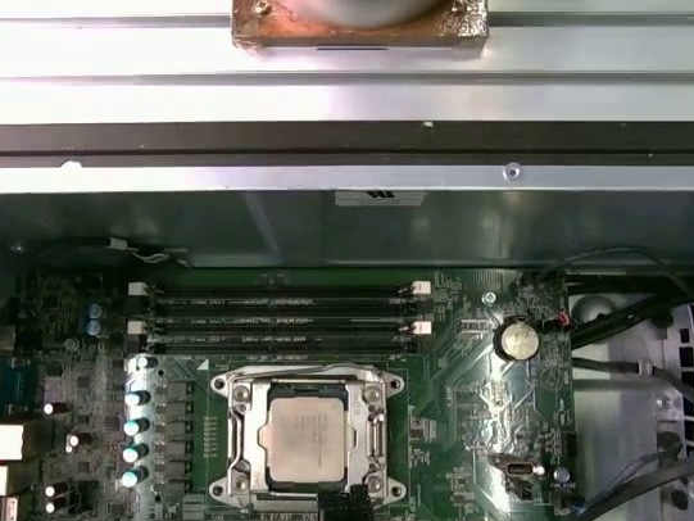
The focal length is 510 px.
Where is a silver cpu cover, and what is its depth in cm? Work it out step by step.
Position in the image: (240, 431)
Edge pixels: (305, 365), (308, 497)
Apparent span = sqrt((308 - 305)^2 + (497 - 365)^2) = 132 px
Real span: about 6.8 cm
Distance = focal length * real span / apparent span = 510 * 6.8 / 132 = 26.3 cm
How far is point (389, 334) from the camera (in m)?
0.273
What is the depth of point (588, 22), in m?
0.317
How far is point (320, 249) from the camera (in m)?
0.237
